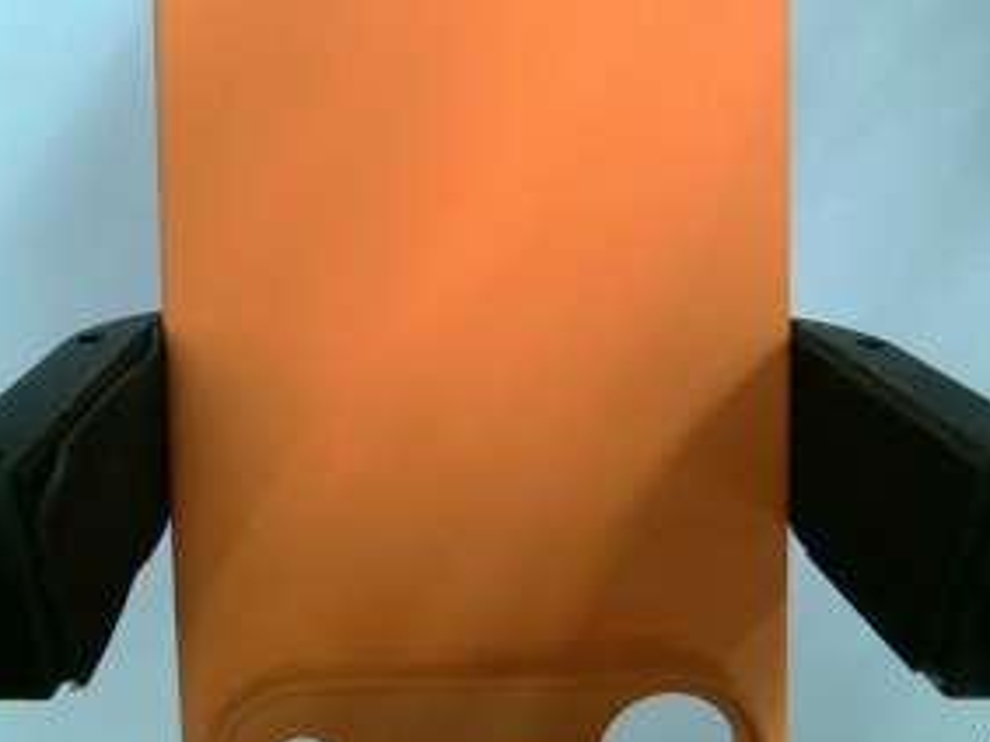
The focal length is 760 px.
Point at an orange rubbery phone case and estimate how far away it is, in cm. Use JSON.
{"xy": [477, 117], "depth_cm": 8.3}
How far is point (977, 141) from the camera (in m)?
0.194
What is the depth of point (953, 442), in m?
0.064
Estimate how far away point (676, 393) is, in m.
0.085
